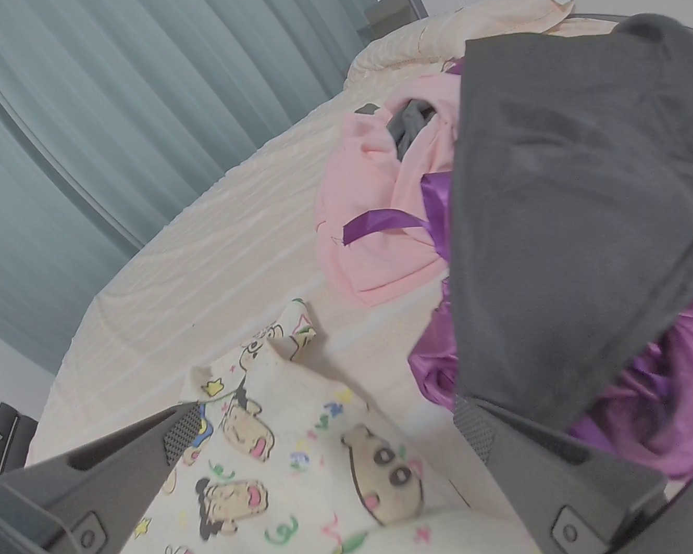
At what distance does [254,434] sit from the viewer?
0.14 meters

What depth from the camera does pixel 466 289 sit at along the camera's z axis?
116 millimetres

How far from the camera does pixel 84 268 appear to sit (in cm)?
112.2

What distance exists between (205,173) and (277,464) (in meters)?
1.35

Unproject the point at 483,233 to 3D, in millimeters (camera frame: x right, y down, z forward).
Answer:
(67, -21, 123)

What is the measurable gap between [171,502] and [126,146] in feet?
4.65

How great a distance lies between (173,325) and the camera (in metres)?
0.35

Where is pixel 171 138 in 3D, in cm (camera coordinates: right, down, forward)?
(-79.5, -64.3, 100.0)

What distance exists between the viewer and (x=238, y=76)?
966mm

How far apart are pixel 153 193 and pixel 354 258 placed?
53.72 inches

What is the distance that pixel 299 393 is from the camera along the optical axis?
142 mm

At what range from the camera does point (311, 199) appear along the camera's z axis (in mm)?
375

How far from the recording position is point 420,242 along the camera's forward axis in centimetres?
19.4

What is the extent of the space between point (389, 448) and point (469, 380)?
5.4 centimetres

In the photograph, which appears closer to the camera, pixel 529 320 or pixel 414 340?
pixel 529 320

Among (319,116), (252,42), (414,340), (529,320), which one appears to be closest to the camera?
(529,320)

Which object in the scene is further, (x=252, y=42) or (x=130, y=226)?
(x=130, y=226)

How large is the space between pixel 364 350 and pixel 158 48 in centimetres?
142.6

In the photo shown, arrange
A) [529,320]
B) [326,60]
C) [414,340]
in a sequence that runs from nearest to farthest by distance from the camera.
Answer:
[529,320], [414,340], [326,60]

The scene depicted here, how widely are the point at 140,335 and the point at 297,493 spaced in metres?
0.43

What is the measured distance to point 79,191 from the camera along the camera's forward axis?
921 mm

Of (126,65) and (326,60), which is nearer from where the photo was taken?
(126,65)

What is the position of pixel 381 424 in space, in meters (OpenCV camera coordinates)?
(0.019, 0.077, 0.131)
